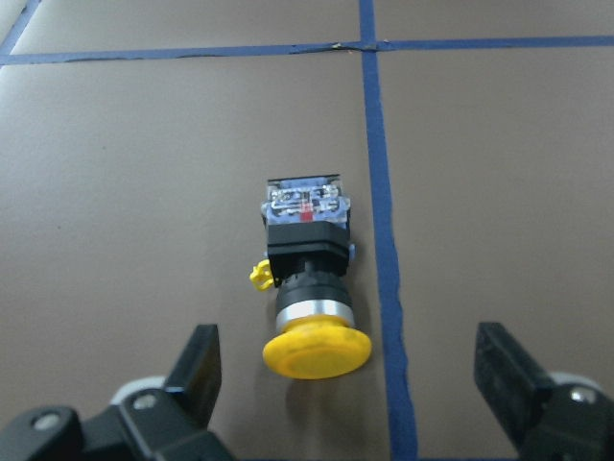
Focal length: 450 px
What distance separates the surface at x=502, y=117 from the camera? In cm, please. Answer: In camera coordinates, the surface at x=502, y=117 has a depth of 24.5 cm.
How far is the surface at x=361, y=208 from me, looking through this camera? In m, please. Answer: Measured from the camera, the surface at x=361, y=208 is 0.216 m away.
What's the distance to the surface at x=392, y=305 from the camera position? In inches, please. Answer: In camera coordinates, the surface at x=392, y=305 has a depth of 7.4 in.
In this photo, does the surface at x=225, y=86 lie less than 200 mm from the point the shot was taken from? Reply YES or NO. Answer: NO
